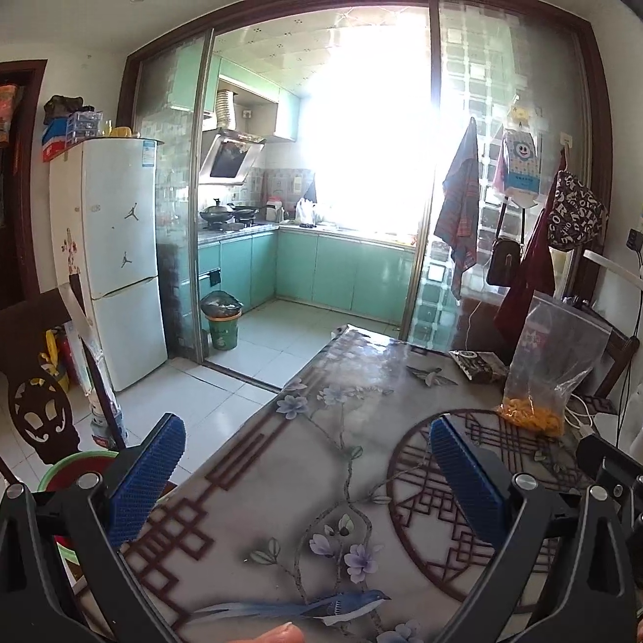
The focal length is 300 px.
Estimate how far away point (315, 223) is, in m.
3.045
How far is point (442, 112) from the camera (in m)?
0.876
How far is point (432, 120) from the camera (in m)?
0.913
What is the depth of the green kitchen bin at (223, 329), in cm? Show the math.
True span ≈ 24.1 cm
Opposite edges: (224, 317), (228, 350)
Span in pixels = √((228 − 224)² + (350 − 317)²) = 33 px
Distance = focal length × true span / span in pixels = 300 × 24.1 / 33 = 219.1 cm
